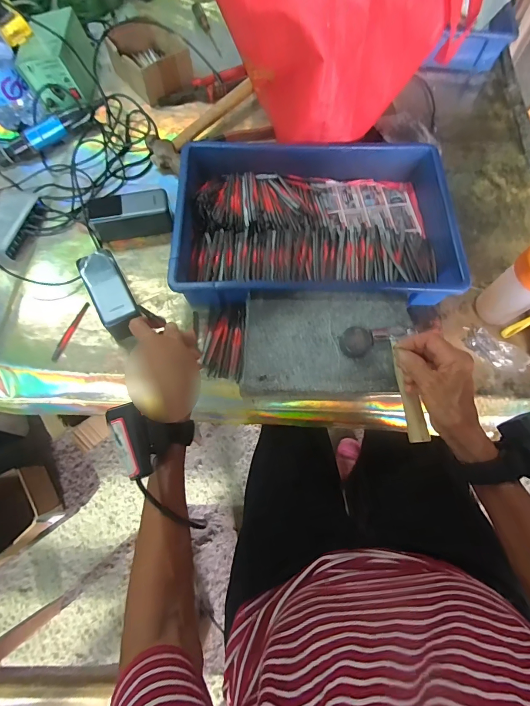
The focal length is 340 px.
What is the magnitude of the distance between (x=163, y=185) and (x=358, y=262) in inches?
15.24

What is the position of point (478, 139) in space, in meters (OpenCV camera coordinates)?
(0.423, -0.423, 0.686)

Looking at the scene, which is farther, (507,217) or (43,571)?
(43,571)

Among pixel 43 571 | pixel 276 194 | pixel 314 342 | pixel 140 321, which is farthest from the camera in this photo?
pixel 43 571

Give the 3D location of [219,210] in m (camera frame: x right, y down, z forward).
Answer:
(-0.075, -0.235, 0.566)

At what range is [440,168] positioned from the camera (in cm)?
55.7

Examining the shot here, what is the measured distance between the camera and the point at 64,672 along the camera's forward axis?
0.513 m

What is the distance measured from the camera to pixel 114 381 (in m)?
0.502

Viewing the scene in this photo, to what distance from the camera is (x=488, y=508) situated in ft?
1.116

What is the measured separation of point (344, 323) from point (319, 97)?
0.350m

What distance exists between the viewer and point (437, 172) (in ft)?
1.833

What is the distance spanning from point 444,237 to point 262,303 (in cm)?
30.9

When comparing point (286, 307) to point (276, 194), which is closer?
point (286, 307)

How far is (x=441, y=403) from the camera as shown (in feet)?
1.122

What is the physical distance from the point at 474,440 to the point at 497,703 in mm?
187

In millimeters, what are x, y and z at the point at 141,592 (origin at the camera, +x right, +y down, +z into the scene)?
(-109, 211, 301)

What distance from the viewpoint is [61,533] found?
2.892ft

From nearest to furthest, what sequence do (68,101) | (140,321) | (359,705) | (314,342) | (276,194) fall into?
1. (359,705)
2. (140,321)
3. (314,342)
4. (276,194)
5. (68,101)

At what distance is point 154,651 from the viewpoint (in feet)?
0.844

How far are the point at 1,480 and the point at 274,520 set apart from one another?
68.9 cm

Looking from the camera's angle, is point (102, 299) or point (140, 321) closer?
point (140, 321)

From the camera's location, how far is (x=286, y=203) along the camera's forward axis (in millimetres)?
580

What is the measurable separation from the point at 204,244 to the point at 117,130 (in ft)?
1.158
